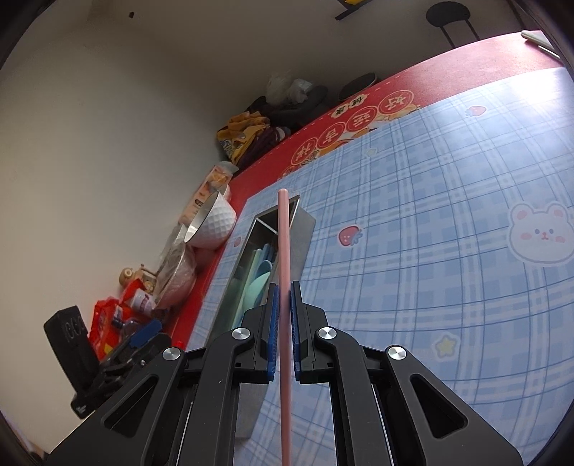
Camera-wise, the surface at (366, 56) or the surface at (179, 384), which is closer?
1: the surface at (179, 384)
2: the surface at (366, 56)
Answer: 1
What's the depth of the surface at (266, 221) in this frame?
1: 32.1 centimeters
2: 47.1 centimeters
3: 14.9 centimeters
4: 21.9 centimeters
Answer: 1
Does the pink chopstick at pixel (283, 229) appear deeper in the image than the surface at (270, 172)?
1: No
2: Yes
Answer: 1
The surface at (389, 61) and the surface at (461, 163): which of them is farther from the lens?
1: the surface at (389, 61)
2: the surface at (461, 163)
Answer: 1
